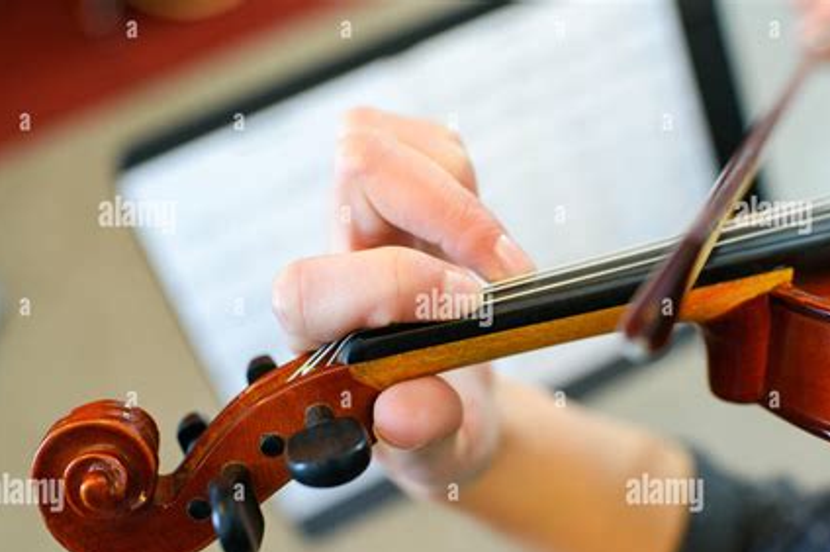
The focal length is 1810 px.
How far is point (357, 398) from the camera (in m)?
0.552
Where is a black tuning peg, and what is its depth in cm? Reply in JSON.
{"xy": [235, 513], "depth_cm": 50.9}
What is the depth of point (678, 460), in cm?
74.6
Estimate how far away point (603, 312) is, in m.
0.552
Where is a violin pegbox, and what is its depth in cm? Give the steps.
Location: (208, 470)
Endpoints: (44, 517), (372, 408)
Size in pixels = sqrt((372 - 44)^2 + (517 - 408)^2) = 346 px
Physical size ≈ 10.3 cm
Depth = focal length * physical size / size in pixels = 1810 * 10.3 / 346 = 53.9 cm
